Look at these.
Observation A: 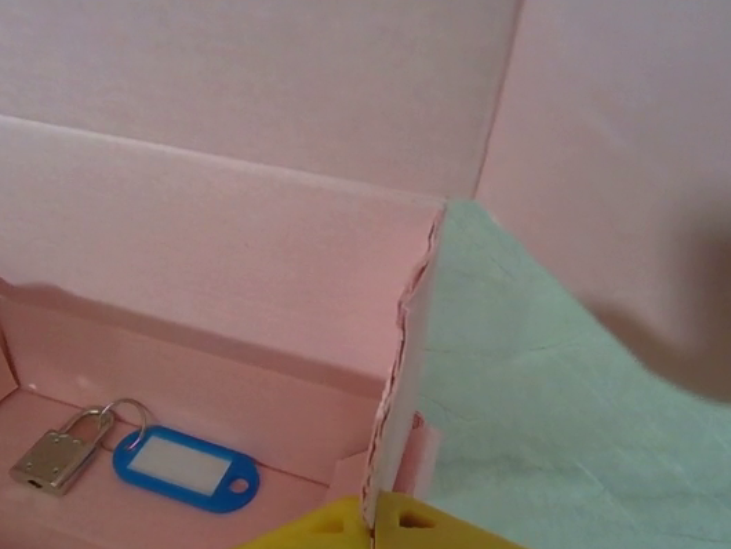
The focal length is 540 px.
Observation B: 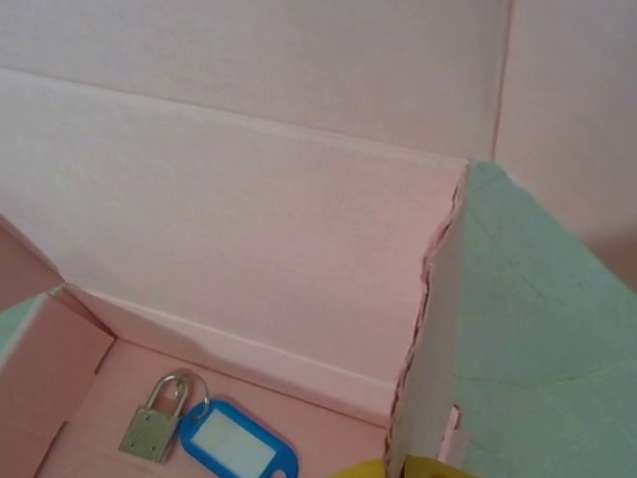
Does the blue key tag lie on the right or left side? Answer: Left
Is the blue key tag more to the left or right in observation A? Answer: Left
